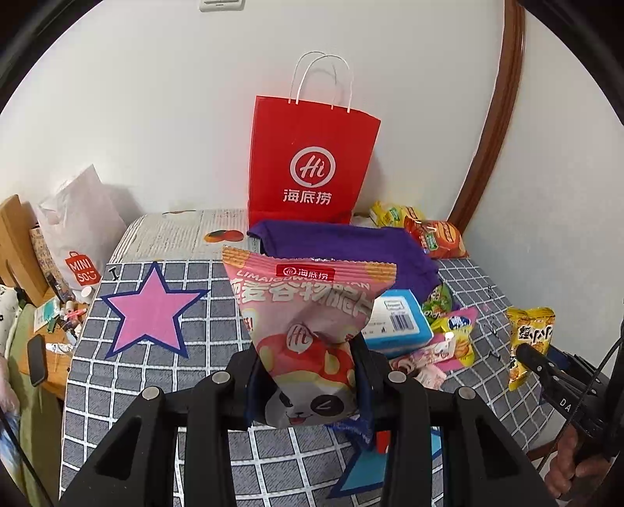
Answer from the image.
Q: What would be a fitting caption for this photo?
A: A robot gripper holds up a snack bag over a table of assorted treats.
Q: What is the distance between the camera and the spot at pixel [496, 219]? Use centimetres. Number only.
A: 58.6
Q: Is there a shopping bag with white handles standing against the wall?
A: Yes, a shopping bag with white handles stands at the back of the table.
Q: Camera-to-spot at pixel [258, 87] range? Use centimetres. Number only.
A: 37.2
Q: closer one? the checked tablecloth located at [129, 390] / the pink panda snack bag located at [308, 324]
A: pink panda snack bag
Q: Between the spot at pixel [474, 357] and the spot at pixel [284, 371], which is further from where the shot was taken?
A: spot at pixel [474, 357]
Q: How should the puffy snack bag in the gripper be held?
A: Gently, without squeezing hard.
